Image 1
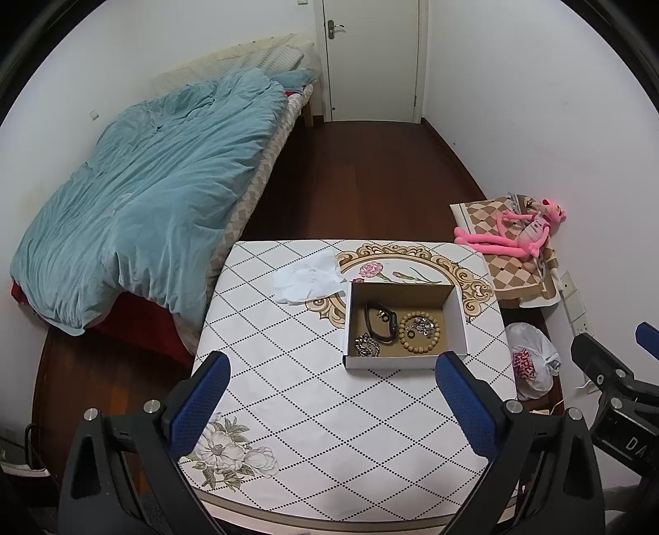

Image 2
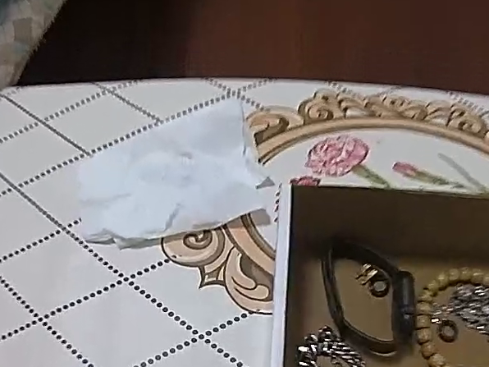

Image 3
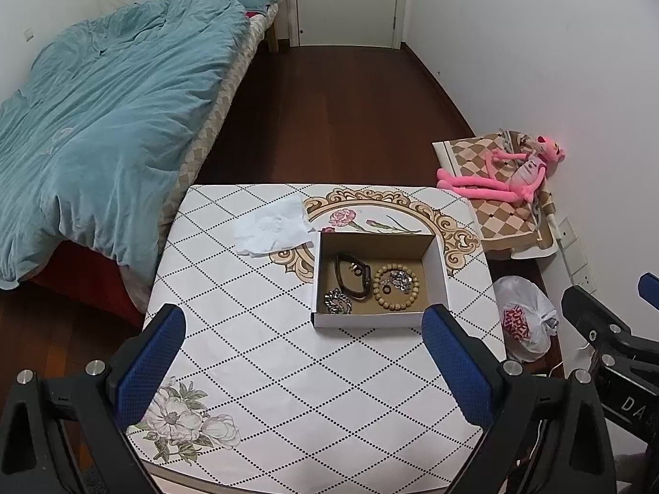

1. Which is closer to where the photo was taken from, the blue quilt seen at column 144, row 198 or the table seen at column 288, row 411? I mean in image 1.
The table is the nearer one.
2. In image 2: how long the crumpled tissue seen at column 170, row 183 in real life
I'd say 130 millimetres.
